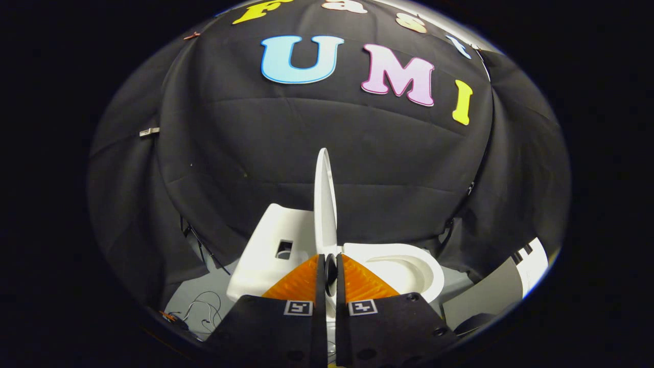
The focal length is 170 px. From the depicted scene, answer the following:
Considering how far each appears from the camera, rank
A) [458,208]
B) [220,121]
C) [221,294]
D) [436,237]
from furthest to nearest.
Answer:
[436,237], [458,208], [221,294], [220,121]

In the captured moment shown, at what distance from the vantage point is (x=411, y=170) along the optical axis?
29.81 inches

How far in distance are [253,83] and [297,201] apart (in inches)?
24.53

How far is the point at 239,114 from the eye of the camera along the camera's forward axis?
517 mm

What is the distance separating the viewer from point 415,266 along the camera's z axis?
1.938ft

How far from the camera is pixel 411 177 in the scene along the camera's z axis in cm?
77.5

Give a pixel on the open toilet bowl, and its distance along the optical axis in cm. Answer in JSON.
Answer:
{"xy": [403, 268], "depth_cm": 60.9}

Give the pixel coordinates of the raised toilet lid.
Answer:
[325,196]

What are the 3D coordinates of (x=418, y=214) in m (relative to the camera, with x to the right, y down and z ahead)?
(0.534, 0.166, 0.924)

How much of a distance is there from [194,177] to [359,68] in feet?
3.02

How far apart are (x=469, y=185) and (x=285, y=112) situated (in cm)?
119.8

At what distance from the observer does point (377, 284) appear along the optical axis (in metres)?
0.09

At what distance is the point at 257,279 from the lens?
0.26 meters

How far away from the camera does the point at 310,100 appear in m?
0.54

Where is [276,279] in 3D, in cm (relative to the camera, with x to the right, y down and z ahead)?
(-10.9, 20.3, 27.6)

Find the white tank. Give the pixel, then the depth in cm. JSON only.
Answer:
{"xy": [265, 250], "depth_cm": 34.5}

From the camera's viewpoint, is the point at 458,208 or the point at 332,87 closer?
the point at 332,87

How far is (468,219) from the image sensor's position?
898 mm

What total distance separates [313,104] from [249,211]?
0.64m

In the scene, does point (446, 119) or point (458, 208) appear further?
point (458, 208)
